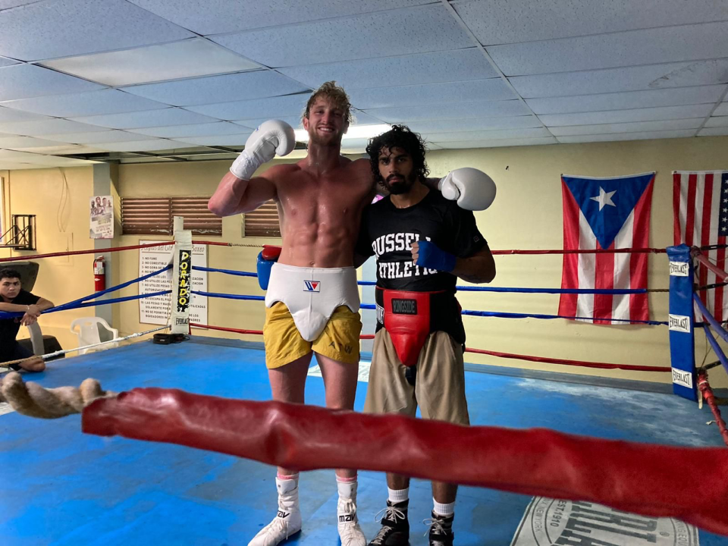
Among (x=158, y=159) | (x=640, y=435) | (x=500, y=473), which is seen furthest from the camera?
(x=158, y=159)

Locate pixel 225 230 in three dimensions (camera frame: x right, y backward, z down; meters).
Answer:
(-1.56, -6.03, -0.48)

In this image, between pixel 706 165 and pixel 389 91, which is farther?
pixel 706 165

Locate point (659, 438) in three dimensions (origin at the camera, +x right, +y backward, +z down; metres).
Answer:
(1.32, -2.38, 0.74)

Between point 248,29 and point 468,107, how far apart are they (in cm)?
162

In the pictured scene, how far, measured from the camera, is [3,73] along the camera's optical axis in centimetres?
284

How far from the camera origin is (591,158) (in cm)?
444

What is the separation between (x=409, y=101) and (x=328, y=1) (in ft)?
4.74

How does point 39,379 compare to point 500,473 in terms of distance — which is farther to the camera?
point 39,379

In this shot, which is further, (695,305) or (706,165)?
(706,165)

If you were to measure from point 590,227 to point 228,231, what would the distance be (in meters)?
3.76

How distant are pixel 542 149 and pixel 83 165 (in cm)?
556

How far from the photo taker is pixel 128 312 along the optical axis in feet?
22.0

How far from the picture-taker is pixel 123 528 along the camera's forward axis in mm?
1701

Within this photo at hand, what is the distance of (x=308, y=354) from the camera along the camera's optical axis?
66.2 inches

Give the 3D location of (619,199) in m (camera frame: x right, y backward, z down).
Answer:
(2.07, -4.33, -0.60)

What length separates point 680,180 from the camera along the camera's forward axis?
13.6ft

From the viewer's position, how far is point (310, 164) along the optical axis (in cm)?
171

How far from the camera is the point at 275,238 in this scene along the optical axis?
5.70m

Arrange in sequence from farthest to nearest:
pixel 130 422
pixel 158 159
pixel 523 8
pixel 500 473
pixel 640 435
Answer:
pixel 158 159 → pixel 640 435 → pixel 523 8 → pixel 130 422 → pixel 500 473

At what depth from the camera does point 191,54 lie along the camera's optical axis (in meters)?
2.50

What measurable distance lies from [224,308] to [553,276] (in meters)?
3.57

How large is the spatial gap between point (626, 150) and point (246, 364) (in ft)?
11.2
